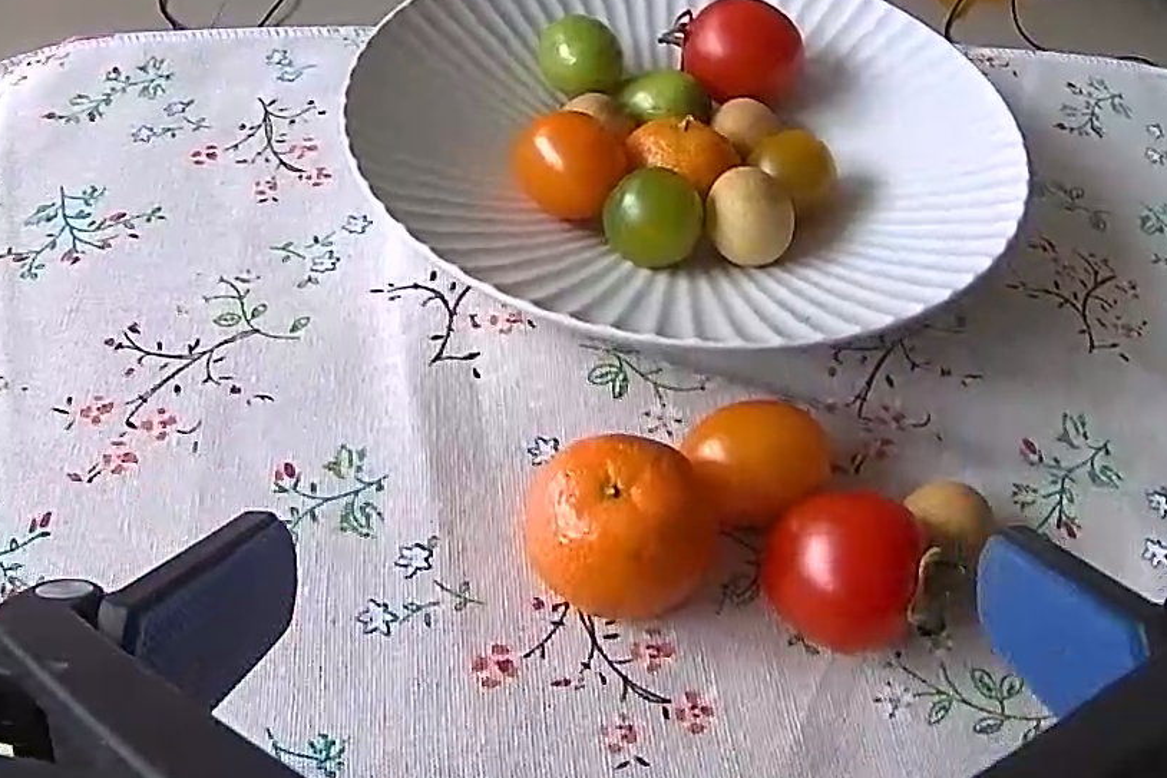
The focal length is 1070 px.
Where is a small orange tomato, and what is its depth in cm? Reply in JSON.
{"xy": [569, 159], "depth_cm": 29.9}
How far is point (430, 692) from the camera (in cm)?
21.5
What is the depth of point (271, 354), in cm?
28.1
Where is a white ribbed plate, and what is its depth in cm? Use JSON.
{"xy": [442, 88], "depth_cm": 33.2}
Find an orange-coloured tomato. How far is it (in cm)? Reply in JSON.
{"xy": [760, 456], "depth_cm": 24.2}
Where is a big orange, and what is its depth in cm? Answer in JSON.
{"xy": [617, 515], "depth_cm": 21.6}
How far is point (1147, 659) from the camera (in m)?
0.082
